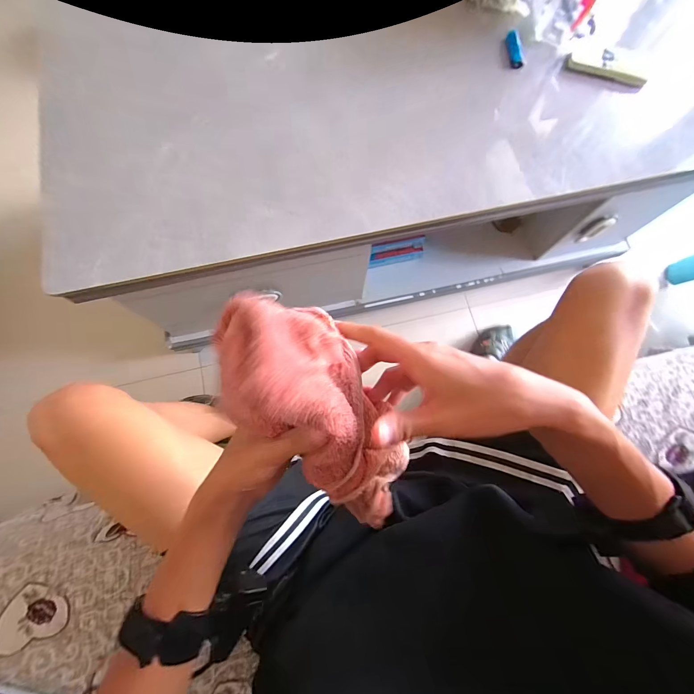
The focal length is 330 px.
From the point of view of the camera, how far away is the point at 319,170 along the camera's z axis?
1.814ft

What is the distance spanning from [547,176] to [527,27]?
1.240 feet

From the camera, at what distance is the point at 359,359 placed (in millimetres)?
293

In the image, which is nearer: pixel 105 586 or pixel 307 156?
pixel 105 586

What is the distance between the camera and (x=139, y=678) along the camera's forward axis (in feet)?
0.784

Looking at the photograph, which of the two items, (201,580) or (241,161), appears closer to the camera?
(201,580)

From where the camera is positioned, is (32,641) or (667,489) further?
(32,641)

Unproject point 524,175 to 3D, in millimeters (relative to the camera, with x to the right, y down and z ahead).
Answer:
(296, -286, 550)

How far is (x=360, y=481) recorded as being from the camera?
0.277 metres

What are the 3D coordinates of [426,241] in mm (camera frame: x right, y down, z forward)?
(203, -272, 846)

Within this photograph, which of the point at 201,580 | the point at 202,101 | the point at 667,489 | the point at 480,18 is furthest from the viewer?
the point at 480,18

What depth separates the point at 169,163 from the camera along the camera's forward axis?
0.536m

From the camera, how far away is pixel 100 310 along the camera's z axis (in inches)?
43.57

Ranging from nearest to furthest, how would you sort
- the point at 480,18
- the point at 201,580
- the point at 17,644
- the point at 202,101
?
the point at 201,580 → the point at 17,644 → the point at 202,101 → the point at 480,18

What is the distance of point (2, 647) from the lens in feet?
1.379

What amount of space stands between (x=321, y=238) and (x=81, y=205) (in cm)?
35.7

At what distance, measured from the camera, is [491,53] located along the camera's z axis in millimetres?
621

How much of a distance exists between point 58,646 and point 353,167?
79.9cm

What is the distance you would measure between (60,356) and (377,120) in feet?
3.732

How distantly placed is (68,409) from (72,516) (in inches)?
10.08

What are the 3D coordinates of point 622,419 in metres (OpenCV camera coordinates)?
(0.440, 0.116, 0.527)

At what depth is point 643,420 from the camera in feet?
1.710

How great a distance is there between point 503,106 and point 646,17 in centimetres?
183.3
